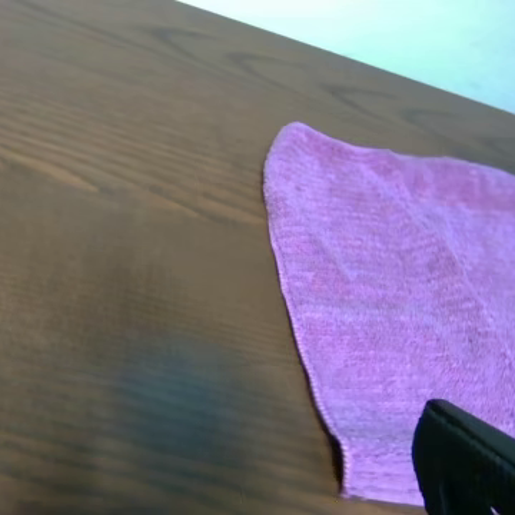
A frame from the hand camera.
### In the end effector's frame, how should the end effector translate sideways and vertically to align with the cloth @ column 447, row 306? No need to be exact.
7 inches right, then 4 inches down.

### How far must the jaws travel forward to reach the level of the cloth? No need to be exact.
8 inches.

